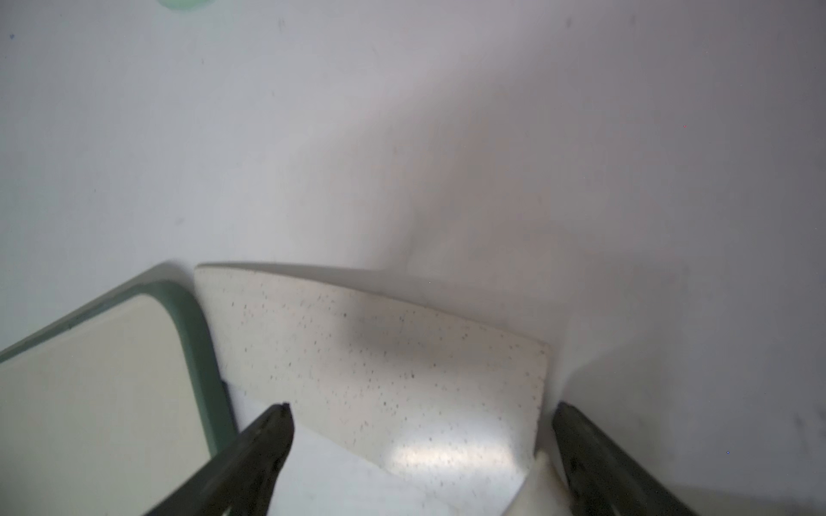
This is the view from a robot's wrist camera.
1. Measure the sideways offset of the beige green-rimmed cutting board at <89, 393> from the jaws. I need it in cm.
Left by 22.8 cm.
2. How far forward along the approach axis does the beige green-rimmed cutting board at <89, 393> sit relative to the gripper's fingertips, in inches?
Around 3.1 in.
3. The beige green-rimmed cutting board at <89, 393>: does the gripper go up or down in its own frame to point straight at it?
Down.
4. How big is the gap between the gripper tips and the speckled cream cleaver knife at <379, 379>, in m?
Around 0.029 m.
